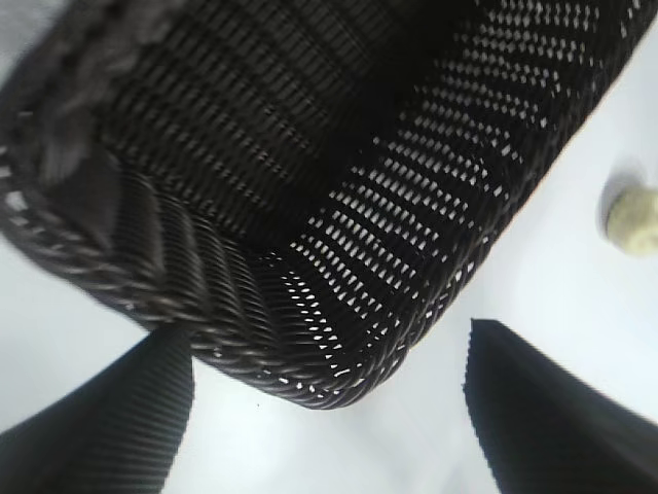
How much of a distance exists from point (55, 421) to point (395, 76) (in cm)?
27.4

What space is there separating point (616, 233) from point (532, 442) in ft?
1.45

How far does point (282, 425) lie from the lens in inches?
14.36

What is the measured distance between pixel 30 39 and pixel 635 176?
46.3 cm

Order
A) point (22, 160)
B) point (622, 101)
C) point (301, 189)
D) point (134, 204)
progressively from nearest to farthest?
point (22, 160) → point (134, 204) → point (301, 189) → point (622, 101)

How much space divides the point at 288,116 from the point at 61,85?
0.492 ft

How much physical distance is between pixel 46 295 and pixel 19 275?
0.053ft

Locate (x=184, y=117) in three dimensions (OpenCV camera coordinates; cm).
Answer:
(-7.4, -5.7, 26.2)

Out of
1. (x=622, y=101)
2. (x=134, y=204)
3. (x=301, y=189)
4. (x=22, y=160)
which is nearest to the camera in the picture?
(x=22, y=160)

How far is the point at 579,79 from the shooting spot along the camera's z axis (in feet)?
0.89

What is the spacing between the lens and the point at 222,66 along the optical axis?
263 millimetres

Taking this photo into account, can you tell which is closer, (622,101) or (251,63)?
(251,63)

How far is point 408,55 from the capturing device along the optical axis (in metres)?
0.31

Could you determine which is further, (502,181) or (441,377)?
(441,377)

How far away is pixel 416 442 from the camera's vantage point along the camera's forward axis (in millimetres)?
440

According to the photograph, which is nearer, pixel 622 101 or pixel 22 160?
pixel 22 160

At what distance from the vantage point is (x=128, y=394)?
8.3 centimetres

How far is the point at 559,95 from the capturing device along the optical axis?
0.27 m

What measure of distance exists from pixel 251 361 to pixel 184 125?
0.12m

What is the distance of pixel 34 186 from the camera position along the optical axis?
150mm

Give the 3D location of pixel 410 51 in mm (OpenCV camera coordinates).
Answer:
(44, -106, 311)

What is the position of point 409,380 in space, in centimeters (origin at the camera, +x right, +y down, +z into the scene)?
(5.8, 11.5, 41.5)

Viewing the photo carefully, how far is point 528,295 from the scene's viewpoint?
17.72 inches
